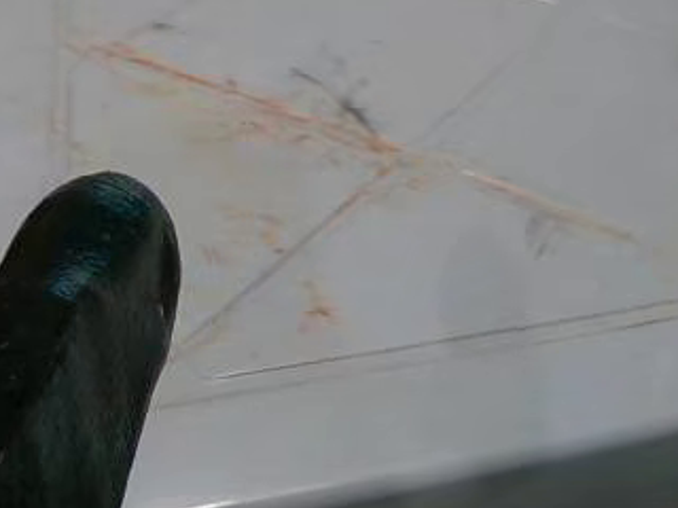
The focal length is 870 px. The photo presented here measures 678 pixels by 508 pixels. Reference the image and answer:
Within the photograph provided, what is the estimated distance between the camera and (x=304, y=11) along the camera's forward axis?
29.5 cm

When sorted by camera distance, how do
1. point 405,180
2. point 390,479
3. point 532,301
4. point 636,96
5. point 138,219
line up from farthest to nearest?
1. point 636,96
2. point 405,180
3. point 532,301
4. point 390,479
5. point 138,219

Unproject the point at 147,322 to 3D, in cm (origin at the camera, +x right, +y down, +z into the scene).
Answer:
(-2.1, 0.7, 9.5)

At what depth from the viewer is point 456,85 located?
0.881 ft

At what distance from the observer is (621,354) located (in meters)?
0.20

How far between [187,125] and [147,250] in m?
0.16

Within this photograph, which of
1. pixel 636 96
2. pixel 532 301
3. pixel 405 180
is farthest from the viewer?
pixel 636 96

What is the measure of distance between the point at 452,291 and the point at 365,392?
3.6 cm

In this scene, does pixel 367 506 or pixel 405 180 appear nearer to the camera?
pixel 367 506

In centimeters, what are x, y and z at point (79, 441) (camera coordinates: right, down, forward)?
(-2.2, 1.6, 7.5)

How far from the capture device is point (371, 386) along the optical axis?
0.616 feet

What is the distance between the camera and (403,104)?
0.852 feet

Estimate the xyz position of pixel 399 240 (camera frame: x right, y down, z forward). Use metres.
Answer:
(0.016, -0.004, 0.219)

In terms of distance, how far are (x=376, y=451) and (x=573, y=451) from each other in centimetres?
4.1

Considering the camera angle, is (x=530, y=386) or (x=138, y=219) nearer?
(x=138, y=219)

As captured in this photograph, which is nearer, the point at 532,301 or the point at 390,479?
the point at 390,479

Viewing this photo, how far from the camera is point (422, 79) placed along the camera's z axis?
0.27 metres

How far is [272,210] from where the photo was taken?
0.22 meters

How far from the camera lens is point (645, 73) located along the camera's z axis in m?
0.28

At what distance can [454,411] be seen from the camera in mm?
184

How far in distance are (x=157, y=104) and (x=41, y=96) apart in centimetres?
3.4

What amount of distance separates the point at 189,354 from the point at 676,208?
0.446ft
